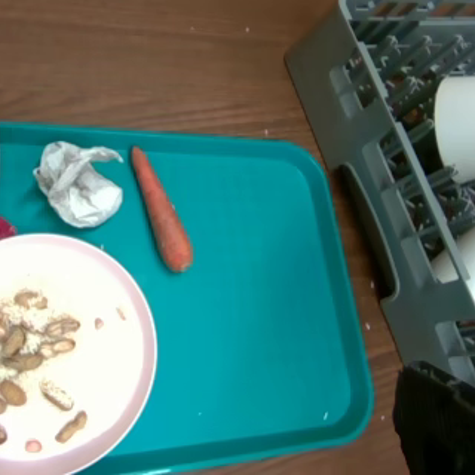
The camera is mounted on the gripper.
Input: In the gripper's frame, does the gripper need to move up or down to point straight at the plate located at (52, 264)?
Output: down
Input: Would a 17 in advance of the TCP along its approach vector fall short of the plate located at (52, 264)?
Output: nope
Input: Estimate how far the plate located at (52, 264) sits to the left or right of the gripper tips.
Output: 3.8 in left
